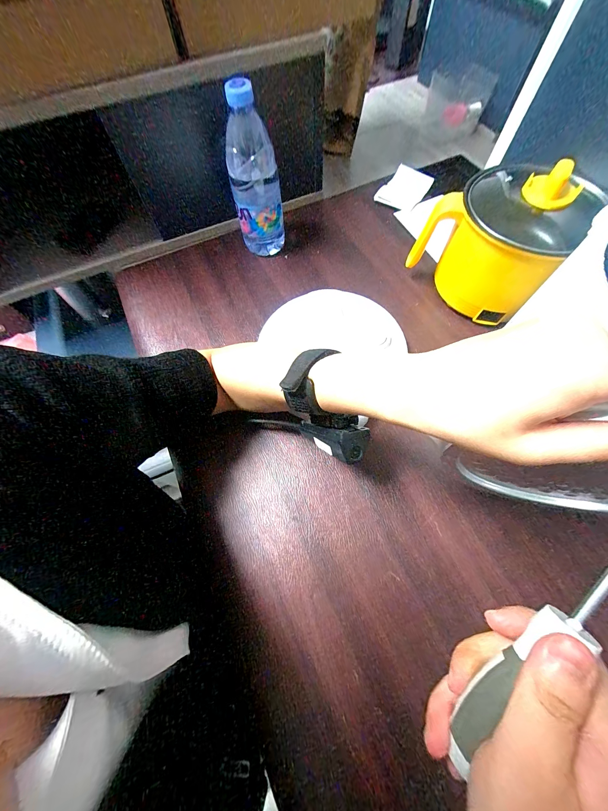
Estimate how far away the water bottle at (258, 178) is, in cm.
41.1
